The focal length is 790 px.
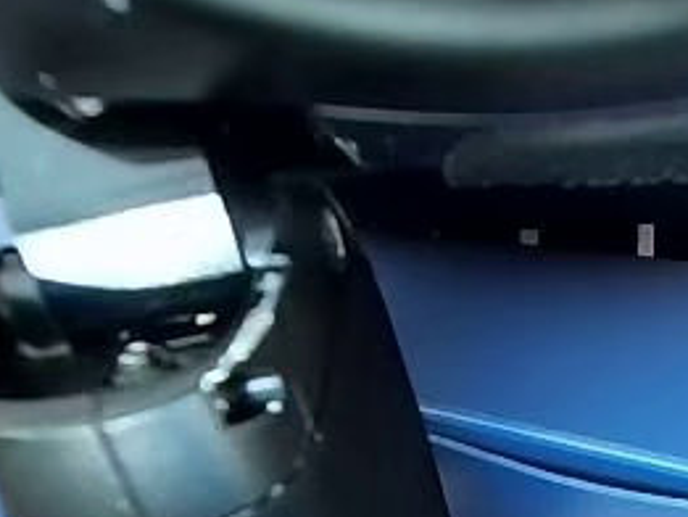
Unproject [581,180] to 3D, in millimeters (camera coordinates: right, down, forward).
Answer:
(19, -6, 63)

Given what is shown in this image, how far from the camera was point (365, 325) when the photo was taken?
64mm

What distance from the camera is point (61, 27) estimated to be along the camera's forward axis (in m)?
0.056

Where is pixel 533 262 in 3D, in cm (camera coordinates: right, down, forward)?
(2.5, 0.0, 10.7)

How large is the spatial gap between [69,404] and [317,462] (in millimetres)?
17

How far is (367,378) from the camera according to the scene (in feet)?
0.208

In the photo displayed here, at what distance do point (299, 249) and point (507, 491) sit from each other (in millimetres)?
37

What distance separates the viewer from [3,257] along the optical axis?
69mm

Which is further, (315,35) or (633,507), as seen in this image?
(633,507)

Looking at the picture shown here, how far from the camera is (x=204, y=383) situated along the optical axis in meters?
0.056

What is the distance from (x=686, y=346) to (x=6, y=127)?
70 millimetres

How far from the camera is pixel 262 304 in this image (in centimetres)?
5.9

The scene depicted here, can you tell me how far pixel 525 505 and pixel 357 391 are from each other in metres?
0.030

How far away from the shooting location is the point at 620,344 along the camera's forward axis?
3.54 inches

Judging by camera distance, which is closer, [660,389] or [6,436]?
[6,436]

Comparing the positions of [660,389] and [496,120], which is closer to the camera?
[496,120]

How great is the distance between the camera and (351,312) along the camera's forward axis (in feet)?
0.207

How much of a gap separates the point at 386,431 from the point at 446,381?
0.079ft

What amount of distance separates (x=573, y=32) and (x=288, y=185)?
0.024 meters

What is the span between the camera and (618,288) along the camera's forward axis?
0.328 ft

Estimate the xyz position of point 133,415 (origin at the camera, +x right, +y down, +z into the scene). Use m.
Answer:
(-0.014, 0.011, 0.056)
